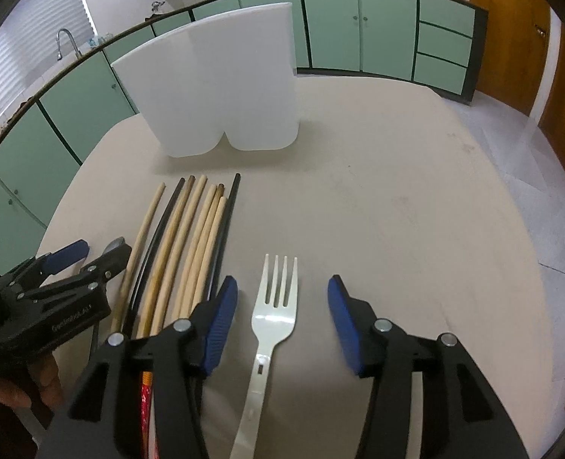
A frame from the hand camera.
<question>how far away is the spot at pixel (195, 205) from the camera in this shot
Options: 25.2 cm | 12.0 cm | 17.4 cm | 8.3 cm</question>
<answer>17.4 cm</answer>
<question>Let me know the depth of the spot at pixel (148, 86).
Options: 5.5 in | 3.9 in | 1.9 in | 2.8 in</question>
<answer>5.5 in</answer>
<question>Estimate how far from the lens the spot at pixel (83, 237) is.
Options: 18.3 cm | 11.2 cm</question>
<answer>18.3 cm</answer>
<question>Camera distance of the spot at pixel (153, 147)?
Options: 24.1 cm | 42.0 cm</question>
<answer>24.1 cm</answer>
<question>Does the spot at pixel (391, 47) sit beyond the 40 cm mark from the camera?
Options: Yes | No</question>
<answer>Yes</answer>
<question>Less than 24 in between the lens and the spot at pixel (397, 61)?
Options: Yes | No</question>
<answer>No</answer>
